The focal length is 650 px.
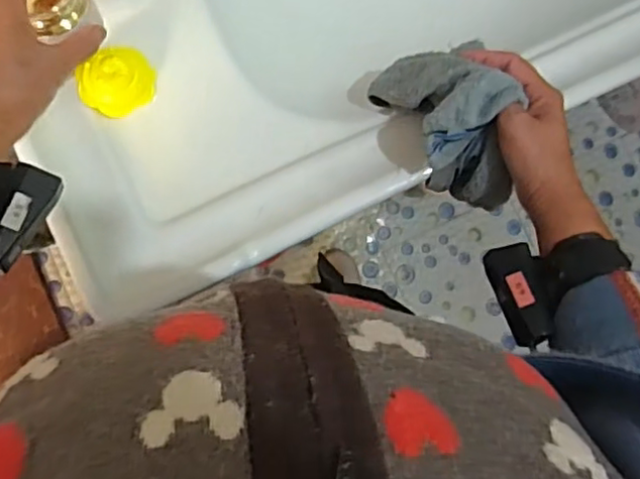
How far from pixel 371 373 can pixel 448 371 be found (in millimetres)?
31

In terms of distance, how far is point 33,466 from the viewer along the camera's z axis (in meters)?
0.203

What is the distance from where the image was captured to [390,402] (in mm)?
222

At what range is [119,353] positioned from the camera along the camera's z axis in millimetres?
239

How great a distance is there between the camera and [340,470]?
0.191 metres

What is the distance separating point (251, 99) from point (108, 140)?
13.2cm

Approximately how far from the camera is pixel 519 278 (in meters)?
0.467

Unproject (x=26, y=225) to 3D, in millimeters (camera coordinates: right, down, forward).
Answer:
(-191, -12, 441)

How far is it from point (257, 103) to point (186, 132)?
0.232 ft

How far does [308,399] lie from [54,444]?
0.076m

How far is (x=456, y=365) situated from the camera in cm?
25.2

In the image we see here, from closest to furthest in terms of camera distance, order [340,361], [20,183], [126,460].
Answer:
[126,460], [340,361], [20,183]

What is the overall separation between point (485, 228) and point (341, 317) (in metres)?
1.117

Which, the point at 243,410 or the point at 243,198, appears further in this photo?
the point at 243,198

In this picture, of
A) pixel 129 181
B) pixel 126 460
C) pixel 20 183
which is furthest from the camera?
pixel 129 181

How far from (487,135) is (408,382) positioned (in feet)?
1.084

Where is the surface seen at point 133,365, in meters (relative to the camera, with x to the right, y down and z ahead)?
(-0.062, 0.041, 0.232)

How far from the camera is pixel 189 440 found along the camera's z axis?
20.4 cm

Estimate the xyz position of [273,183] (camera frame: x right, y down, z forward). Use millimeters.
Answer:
(-41, -54, 592)

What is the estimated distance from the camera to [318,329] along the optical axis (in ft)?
0.833

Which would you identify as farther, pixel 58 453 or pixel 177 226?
pixel 177 226

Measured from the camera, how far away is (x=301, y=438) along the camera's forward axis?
0.202 m

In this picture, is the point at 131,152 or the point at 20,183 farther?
the point at 131,152
